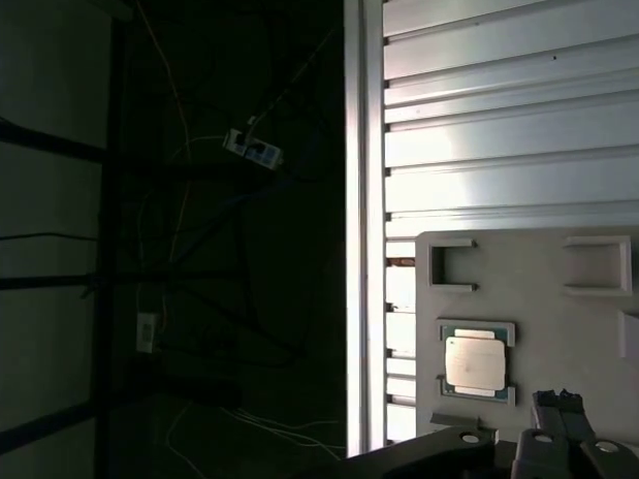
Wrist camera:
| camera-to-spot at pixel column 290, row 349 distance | 4.0 feet |
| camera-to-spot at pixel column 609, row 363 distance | 0.9 feet |
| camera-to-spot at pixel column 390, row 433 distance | 1.0 feet |
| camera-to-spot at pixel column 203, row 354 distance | 4.3 feet |
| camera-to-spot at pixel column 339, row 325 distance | 3.9 feet |
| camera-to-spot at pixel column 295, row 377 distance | 4.0 feet |
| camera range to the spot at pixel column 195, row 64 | 4.7 feet |
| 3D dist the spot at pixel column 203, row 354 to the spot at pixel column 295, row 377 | 1.1 feet |
